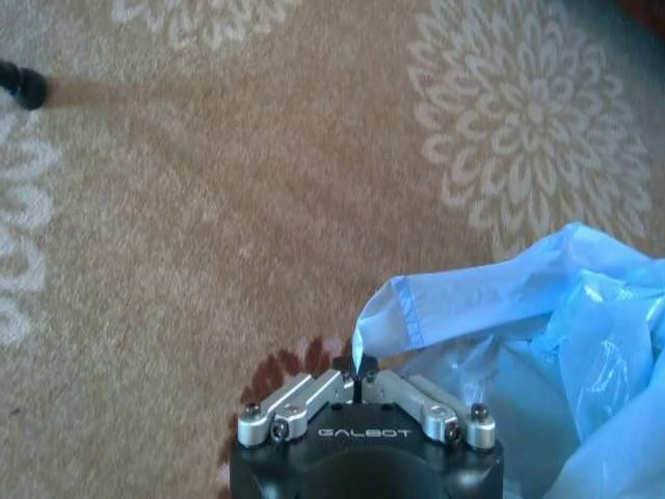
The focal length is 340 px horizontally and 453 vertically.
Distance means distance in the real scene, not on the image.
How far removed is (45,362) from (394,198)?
0.392 meters

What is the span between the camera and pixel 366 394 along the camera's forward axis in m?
0.161

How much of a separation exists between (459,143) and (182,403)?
1.423 feet

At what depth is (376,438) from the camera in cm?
11.9

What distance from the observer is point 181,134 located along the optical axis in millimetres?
396

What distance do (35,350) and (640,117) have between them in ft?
2.978

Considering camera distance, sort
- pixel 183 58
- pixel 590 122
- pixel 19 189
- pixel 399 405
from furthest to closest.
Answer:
pixel 590 122 → pixel 183 58 → pixel 19 189 → pixel 399 405

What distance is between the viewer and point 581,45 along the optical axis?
616 mm

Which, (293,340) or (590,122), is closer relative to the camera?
(293,340)

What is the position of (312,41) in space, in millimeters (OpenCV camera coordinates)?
(-36, -224, 477)

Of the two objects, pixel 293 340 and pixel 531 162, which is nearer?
pixel 293 340

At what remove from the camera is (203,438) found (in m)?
0.324

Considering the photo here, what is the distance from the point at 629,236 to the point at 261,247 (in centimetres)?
56.1

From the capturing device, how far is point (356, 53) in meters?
0.490

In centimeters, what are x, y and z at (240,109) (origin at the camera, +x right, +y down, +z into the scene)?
(-12.2, -13.5, 42.4)

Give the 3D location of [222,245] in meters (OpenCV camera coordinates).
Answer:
(-0.128, -0.006, 0.376)

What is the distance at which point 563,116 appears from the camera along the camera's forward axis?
0.560 metres

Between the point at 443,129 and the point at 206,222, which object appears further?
the point at 443,129

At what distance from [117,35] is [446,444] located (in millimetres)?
489

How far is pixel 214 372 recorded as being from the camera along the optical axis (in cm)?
34.2

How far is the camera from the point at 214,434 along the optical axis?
0.328 metres

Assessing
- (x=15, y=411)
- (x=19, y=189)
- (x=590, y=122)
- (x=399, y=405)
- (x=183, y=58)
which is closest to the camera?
(x=399, y=405)

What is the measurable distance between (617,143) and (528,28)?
0.698ft
